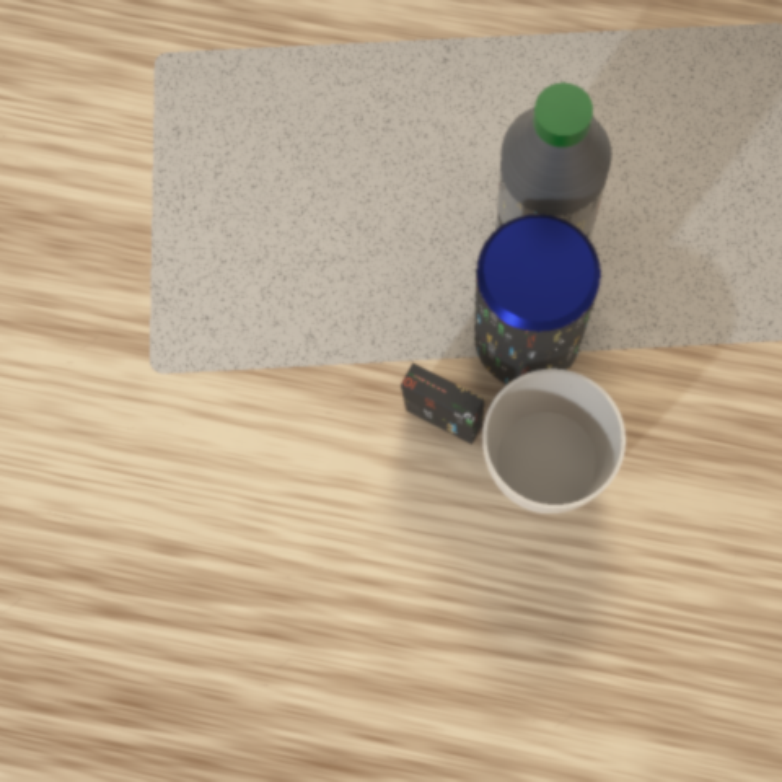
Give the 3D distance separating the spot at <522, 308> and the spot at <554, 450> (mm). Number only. 128
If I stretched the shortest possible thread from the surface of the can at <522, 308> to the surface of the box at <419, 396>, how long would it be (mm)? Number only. 28
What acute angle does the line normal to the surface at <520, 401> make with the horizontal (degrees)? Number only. 8
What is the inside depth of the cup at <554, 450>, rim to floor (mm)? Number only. 61
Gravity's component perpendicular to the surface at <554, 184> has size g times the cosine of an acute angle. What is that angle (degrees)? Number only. 61
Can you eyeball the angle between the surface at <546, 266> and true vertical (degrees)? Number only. 90
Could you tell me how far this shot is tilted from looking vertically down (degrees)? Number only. 15
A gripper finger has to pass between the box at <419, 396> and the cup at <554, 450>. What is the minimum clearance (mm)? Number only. 6
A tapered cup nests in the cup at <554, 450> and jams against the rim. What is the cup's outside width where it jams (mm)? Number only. 75
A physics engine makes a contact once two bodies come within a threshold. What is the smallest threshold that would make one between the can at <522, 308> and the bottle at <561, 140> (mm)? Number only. 10
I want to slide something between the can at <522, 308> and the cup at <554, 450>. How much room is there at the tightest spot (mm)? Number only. 7
